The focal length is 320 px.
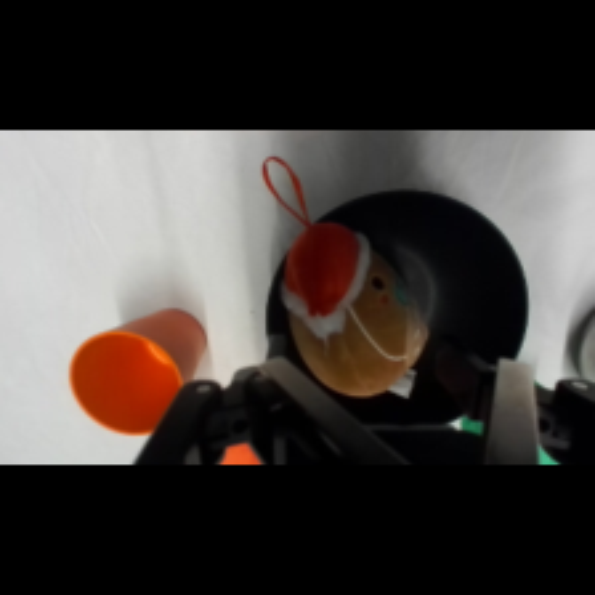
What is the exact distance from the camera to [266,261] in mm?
267

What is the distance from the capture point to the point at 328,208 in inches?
10.01

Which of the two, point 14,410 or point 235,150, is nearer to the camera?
point 235,150

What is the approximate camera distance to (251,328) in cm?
28.3

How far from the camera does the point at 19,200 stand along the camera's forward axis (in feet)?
0.87

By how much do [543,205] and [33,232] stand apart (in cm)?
41.2

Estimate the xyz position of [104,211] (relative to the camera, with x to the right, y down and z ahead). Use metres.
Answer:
(-0.159, -0.074, 0.264)

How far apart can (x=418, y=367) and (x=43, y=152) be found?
13.75 inches

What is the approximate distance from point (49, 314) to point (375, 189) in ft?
1.00

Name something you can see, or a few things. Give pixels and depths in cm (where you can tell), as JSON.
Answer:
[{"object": "potato", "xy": [357, 325]}, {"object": "orange cup", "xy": [134, 378], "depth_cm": 26.4}, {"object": "black bowl", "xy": [479, 285], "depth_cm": 23.1}]

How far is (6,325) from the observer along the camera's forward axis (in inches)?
11.60

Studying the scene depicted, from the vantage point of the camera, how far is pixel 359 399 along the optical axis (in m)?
0.26

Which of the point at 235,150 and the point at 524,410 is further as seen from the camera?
the point at 235,150

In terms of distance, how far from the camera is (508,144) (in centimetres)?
23.6

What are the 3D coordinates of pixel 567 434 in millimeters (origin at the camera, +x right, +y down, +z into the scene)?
(83, 41, 99)

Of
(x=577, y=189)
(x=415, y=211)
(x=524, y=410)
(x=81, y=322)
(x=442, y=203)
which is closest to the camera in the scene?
(x=524, y=410)

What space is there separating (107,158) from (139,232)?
0.06 m

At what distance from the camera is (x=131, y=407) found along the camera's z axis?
24.2cm
